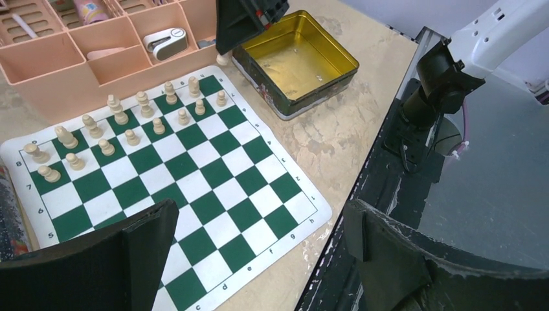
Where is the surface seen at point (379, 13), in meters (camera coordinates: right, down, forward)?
(0.252, -0.361, 0.692)

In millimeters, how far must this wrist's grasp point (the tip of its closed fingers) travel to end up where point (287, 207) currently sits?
262

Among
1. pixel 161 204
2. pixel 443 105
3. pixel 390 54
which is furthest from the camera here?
pixel 390 54

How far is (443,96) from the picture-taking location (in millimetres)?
415

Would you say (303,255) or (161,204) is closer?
(161,204)

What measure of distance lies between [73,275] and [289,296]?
323mm

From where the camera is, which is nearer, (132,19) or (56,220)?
(56,220)

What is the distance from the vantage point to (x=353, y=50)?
1.950 feet

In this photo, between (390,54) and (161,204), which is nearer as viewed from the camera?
(161,204)

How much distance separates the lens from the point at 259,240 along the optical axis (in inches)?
14.82

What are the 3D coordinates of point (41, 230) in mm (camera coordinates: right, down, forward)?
(-285, 87, 331)

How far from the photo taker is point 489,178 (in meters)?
0.492

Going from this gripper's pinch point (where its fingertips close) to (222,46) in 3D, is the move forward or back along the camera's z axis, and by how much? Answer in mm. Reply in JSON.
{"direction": "forward", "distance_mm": 188}

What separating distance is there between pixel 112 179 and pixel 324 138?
326mm

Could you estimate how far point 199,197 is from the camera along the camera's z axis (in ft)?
1.269

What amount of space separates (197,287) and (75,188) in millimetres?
206

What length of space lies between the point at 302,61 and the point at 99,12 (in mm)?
355

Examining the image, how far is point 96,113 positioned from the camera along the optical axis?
0.415 m

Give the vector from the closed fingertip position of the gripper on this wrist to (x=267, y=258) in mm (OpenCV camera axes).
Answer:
(-7, 107, 220)

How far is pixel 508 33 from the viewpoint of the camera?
0.341m

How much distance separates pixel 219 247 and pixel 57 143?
269mm

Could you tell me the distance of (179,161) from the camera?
405mm

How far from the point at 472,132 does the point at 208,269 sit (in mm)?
538

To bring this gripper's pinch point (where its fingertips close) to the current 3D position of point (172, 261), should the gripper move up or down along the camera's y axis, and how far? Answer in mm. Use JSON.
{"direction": "down", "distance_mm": 103}

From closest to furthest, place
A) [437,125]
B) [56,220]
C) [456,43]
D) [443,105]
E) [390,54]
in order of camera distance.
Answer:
[56,220] → [456,43] → [443,105] → [437,125] → [390,54]

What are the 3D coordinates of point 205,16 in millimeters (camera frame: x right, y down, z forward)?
(-129, -250, 488)

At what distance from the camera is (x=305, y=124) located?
48.0 cm
